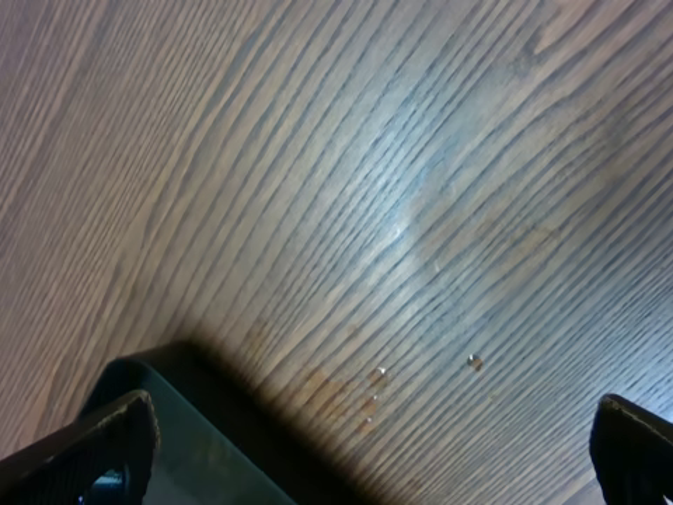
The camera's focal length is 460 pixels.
[INFO] the spot at pixel column 37, row 340 or the spot at pixel column 558, row 202 nearer camera: spot at pixel column 558, row 202
[INFO] distance camera to the spot at pixel column 588, row 213 (m): 0.202
[INFO] the spot at pixel column 471, row 432 camera range (m): 0.242
[INFO] depth of the spot at pixel column 415, row 204 (m): 0.230
[INFO] the spot at pixel column 337, row 358 range from camera (m): 0.263
[INFO] depth at the spot at pixel column 665, row 248 (m): 0.193
[INFO] dist the spot at pixel column 37, row 340 to the spot at pixel column 665, row 248 (m): 0.400
